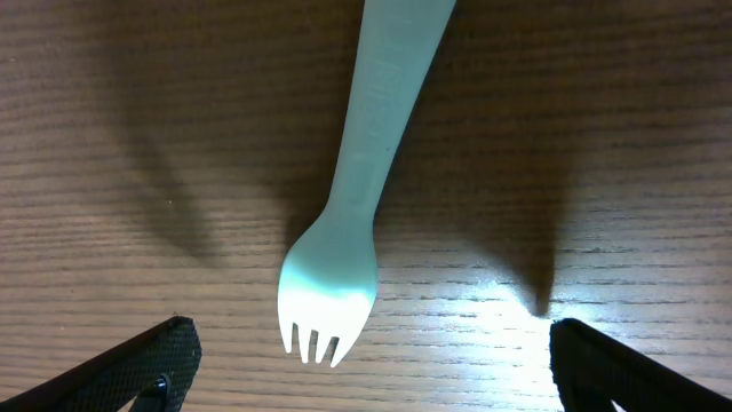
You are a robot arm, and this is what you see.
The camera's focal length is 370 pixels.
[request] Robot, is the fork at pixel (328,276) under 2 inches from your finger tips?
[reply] yes
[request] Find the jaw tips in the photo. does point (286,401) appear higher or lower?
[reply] lower
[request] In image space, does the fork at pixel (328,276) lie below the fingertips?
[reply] no
